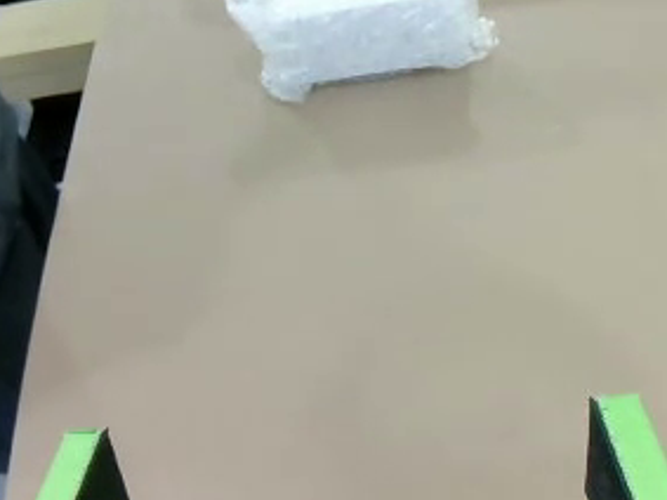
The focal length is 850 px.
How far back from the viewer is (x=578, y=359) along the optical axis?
20.19 inches

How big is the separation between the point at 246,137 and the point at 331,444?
0.794 ft

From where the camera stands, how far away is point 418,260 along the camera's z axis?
561 mm

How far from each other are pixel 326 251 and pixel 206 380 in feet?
0.387

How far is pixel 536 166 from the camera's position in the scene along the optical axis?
582 mm

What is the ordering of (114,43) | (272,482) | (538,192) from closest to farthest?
(272,482) < (538,192) < (114,43)

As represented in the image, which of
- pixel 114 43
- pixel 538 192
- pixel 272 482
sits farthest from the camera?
pixel 114 43

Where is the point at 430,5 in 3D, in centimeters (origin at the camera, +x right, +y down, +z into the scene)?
(6.7, -16.8, 57.4)

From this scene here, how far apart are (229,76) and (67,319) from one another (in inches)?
8.99

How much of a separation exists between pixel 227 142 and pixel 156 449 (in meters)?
0.234

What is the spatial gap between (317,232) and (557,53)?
23.1 cm

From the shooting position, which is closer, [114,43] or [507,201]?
[507,201]

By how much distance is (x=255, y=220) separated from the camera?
59.5 cm

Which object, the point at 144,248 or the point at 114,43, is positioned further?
the point at 114,43

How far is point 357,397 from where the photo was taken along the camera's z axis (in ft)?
1.719

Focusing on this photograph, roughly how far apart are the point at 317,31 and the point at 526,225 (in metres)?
0.198

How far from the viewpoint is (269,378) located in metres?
0.538

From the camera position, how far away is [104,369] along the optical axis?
0.558m

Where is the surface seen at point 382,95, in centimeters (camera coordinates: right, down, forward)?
(3.7, -11.5, 63.1)

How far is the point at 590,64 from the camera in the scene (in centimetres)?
61.6

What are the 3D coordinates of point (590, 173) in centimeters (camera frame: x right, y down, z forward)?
(17.8, -5.2, 57.4)

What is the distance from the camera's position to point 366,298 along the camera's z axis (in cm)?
55.5

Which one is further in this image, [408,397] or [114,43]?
[114,43]
